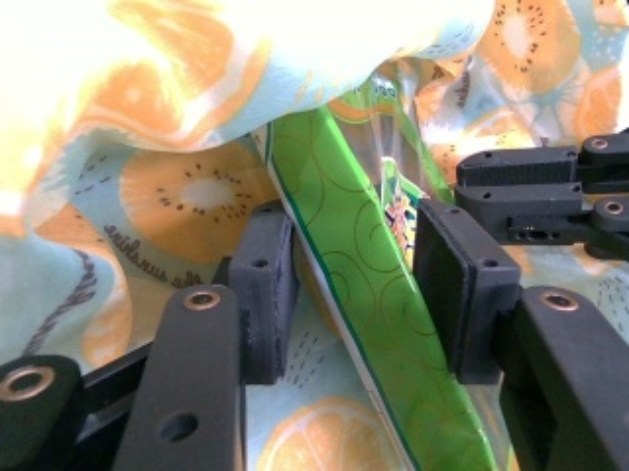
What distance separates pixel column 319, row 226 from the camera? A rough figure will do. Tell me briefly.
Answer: Maybe 102 millimeters.
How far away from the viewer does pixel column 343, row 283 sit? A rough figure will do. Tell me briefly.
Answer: Roughly 106 millimeters from the viewpoint.
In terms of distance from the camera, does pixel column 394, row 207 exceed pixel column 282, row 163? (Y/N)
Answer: Y
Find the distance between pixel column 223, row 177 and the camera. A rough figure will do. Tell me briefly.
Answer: The camera is 116 millimeters from pixel column 223, row 177.
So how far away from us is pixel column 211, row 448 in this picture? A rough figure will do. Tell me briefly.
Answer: The camera is 45 millimeters from pixel column 211, row 448.
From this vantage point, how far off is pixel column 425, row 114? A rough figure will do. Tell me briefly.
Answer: Pixel column 425, row 114 sits about 178 millimeters away.
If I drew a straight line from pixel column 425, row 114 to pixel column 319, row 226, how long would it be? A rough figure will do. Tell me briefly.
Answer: Close to 101 millimeters.
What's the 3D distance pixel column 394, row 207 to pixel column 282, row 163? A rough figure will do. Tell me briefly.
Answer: Estimated: 53 millimeters.
